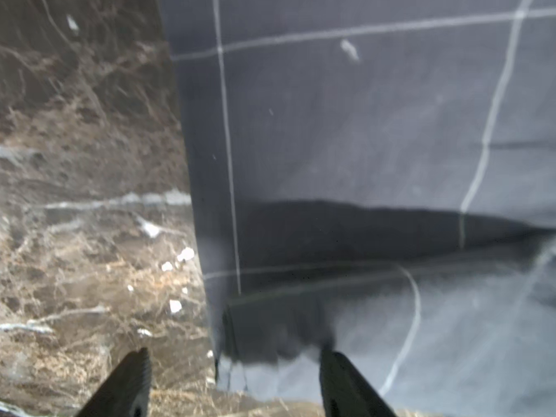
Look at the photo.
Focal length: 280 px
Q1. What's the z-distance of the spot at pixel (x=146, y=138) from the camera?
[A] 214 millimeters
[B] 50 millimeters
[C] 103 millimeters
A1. [C]

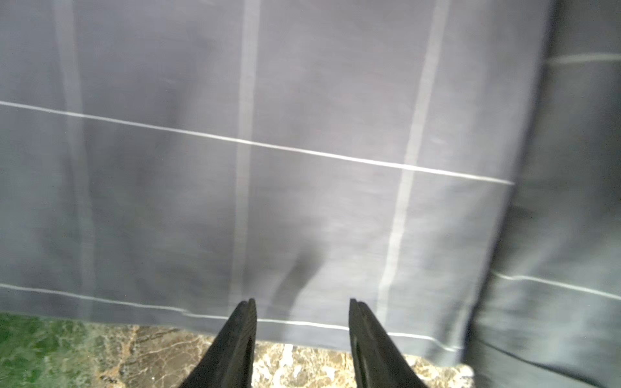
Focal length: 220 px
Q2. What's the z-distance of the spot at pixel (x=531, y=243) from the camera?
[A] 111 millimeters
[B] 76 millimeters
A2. [A]

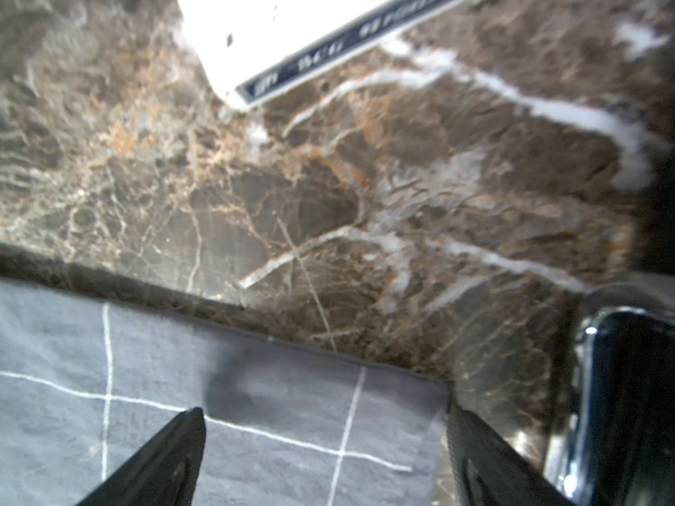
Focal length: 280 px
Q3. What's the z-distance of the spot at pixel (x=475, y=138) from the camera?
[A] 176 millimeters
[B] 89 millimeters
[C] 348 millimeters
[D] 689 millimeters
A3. [B]

